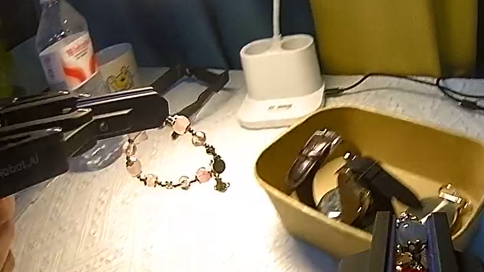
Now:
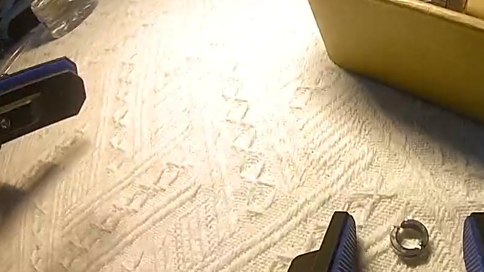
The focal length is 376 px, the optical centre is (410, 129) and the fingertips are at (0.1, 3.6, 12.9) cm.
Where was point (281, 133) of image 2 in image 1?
out of view
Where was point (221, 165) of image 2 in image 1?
out of view
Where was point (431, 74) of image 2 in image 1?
[334, 247]
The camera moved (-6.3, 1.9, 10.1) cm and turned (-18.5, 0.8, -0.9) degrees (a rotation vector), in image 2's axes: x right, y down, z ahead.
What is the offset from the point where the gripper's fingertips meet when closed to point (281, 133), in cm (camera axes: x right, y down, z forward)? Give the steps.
In image 1: out of view, so can't triangulate
Depth ≈ 15.5 cm
Right of the camera ≈ -5.6 cm
Down from the camera ≈ 0.2 cm
Offset = (right, down, depth) - fingertips = (-5.6, 0.2, 15.5) - (0.1, 3.6, 12.9) = (-5.7, -3.4, 2.6) cm
Is that point where the fingertips would close? no
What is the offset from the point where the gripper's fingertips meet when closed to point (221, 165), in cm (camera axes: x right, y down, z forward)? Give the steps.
In image 1: out of view, so can't triangulate
Depth ≈ 14.5 cm
Right of the camera ≈ -8.0 cm
Down from the camera ≈ 1.5 cm
Offset = (right, down, depth) - fingertips = (-8.0, 1.5, 14.5) - (0.1, 3.6, 12.9) = (-8.1, -2.1, 1.6) cm
Is that point where the fingertips would close? no
